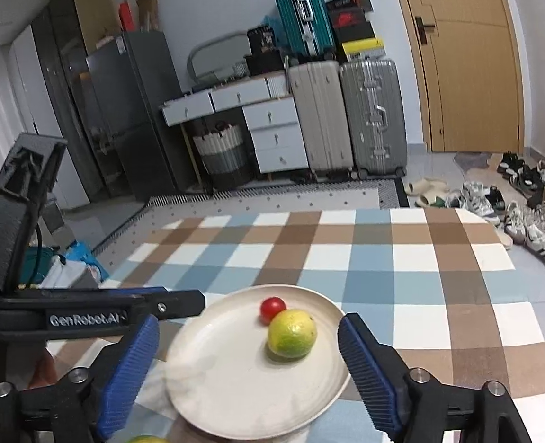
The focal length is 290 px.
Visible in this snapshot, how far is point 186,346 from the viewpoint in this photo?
0.980 ft

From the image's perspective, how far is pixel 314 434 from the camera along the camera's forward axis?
19.8cm

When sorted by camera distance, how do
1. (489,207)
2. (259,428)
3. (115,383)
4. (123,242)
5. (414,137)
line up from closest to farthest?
(115,383), (259,428), (489,207), (123,242), (414,137)

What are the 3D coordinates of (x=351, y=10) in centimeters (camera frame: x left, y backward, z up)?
(-51.8, -141.4, 132.2)

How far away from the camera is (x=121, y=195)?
2.606 metres

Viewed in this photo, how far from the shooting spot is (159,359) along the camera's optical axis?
11.99 inches

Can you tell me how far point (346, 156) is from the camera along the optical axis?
1.766 metres

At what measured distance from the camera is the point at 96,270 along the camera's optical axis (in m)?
1.234

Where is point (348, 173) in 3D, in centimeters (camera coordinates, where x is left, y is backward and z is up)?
(-48.6, -180.8, 31.0)

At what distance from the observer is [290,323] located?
0.865ft

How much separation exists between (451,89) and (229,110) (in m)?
1.702

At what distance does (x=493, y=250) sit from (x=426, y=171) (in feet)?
5.177

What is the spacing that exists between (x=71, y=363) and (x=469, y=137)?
254.6 centimetres

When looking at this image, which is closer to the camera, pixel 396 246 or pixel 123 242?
pixel 396 246

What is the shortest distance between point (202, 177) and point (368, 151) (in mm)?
1308

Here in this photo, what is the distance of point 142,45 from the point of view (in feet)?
5.901

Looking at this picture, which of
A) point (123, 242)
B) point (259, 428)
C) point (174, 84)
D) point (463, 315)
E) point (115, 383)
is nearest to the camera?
point (115, 383)

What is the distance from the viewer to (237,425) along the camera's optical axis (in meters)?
0.213

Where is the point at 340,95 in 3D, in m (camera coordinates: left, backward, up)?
(-0.408, -1.578, 0.747)

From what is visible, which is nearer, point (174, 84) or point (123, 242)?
point (123, 242)

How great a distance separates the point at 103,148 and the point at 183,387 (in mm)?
2751

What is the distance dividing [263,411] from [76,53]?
299.2 cm

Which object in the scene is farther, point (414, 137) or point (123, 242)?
point (414, 137)
